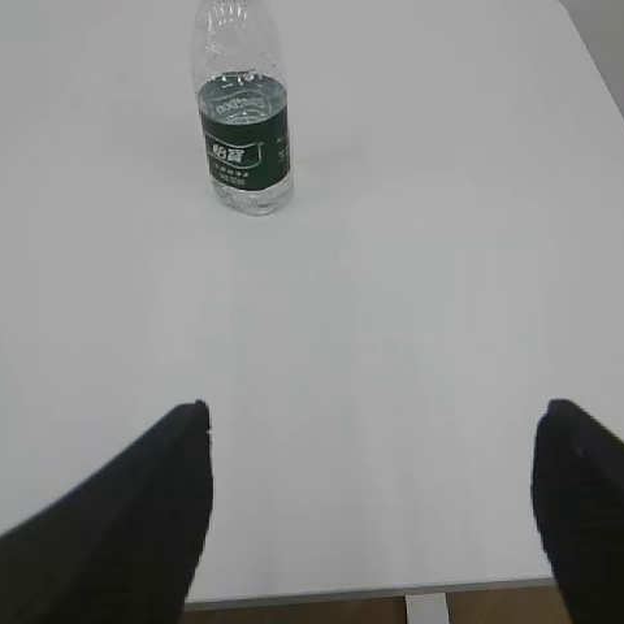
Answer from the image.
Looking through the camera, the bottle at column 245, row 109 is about 0.404m away.
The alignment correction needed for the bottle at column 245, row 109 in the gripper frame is 0.072m left and 0.009m up.
